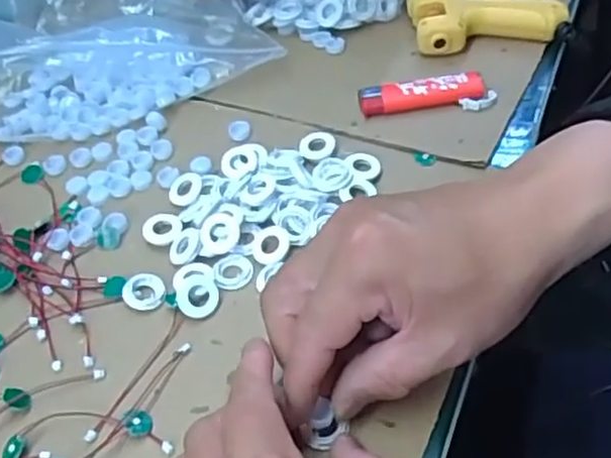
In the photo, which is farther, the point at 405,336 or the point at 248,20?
the point at 248,20

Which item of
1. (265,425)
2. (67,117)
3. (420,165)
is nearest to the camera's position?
(265,425)

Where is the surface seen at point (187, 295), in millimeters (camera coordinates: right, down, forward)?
(-63, 36, 382)

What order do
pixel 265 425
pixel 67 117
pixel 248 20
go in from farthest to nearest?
pixel 248 20 > pixel 67 117 > pixel 265 425

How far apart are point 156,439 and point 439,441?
0.437 feet

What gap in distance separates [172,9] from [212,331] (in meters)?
0.30

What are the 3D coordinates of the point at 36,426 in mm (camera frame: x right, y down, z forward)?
(-131, 96, 346)

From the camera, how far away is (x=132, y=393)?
14.00 inches

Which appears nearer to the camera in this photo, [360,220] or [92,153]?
[360,220]

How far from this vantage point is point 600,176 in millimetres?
309

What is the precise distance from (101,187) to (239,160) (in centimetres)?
9.0

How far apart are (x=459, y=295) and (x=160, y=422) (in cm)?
15.8

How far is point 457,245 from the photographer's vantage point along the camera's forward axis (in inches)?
11.26

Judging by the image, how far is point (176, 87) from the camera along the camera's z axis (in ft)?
1.66

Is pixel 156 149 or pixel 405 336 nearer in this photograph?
pixel 405 336

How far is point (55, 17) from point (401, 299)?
41.0cm

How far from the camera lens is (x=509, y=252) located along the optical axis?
0.29 metres

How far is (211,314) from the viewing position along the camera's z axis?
382 mm

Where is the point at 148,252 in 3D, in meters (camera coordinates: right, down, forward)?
(-0.091, 0.014, 0.414)

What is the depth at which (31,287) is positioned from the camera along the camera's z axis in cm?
40.5

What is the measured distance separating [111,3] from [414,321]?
41.9cm

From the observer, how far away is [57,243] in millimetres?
426

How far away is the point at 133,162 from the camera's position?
0.47m
